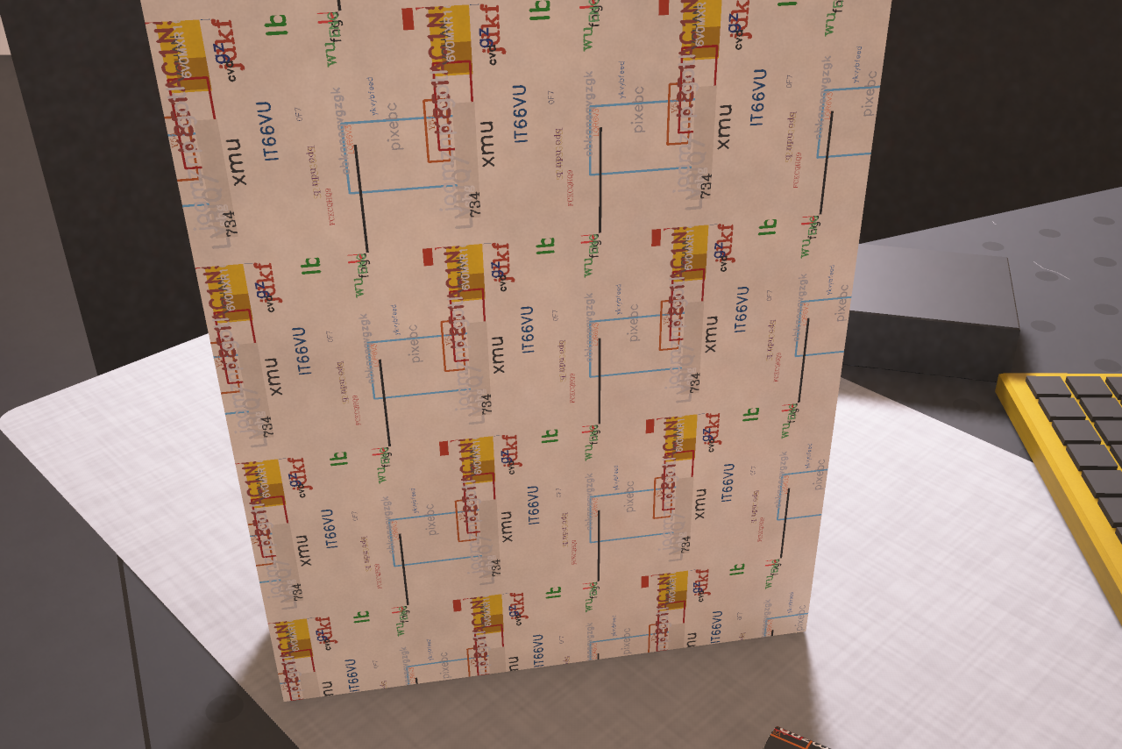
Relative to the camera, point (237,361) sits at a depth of 0.33 meters.
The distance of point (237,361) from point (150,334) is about 0.61 meters.
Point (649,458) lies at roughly 0.37 meters from the camera.
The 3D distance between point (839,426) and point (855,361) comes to 0.06 meters.
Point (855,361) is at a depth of 0.59 meters.
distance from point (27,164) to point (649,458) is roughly 2.60 meters
